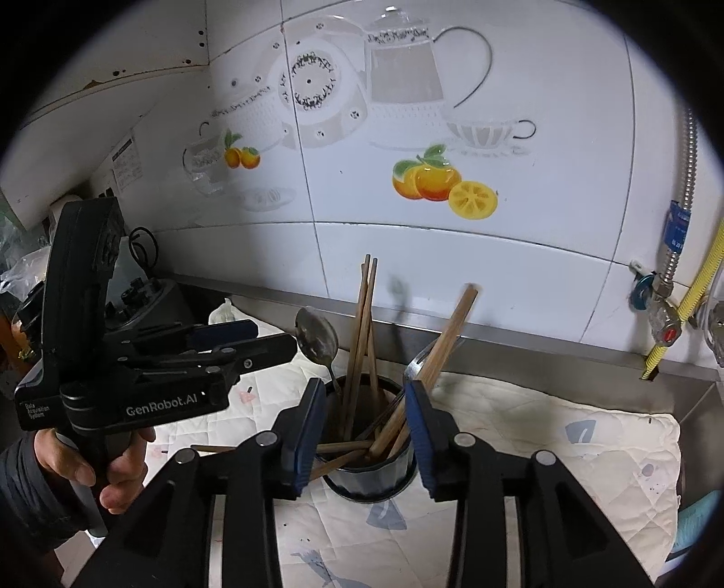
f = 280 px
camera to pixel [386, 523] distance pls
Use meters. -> 0.236
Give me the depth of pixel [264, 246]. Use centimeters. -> 36.8
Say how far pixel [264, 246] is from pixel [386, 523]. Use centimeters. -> 38.4
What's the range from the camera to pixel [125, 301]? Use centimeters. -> 34.2
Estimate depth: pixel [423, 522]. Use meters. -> 0.231
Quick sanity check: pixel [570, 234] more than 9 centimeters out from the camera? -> Yes.
